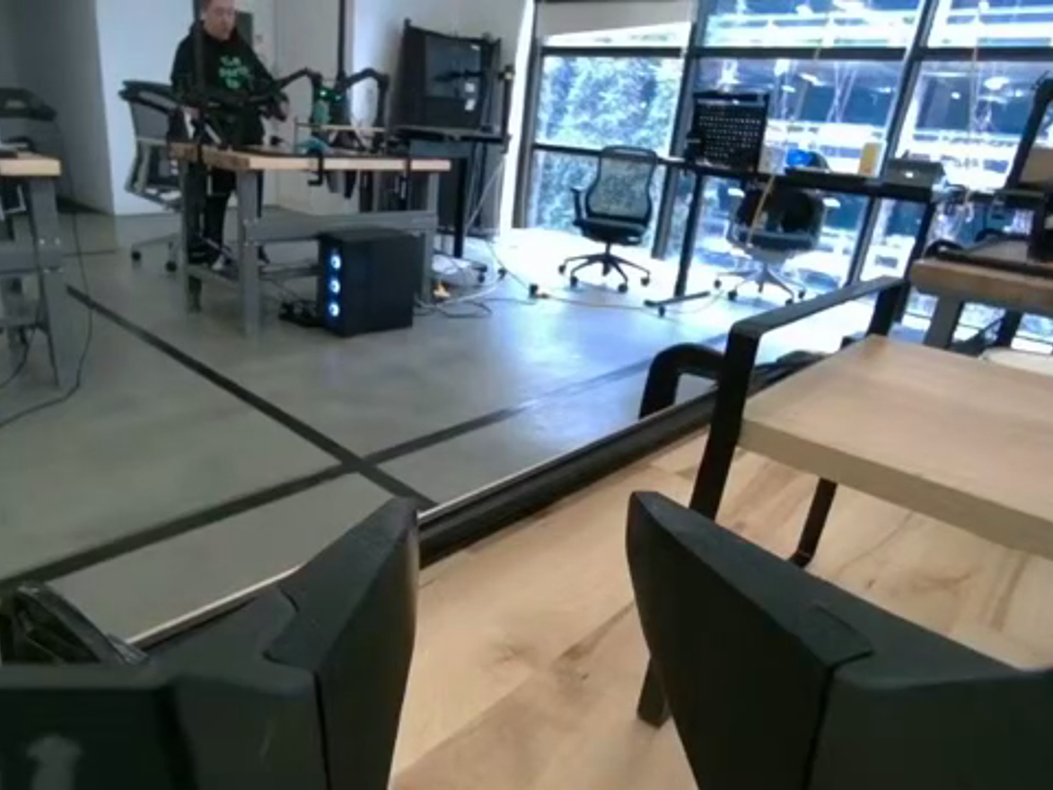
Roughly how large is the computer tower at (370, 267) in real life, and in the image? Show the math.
True size ≈ 49.8 cm
Opposite edges: (370, 229), (370, 332)
Size in the image = 332 − 229 = 103 px
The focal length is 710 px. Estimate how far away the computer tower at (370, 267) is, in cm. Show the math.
Distance from the camera = focal length × true size ÷ size in the image = 710 × 49.8 ÷ 103 = 343.3 cm
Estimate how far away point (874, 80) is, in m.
3.766
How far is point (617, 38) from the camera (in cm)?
465.6
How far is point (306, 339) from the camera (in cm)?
344.4
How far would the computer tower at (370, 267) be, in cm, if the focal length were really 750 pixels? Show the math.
Distance from the camera = focal length × true size ÷ size in the image = 750 × 49.8 ÷ 103 = 362.6 cm
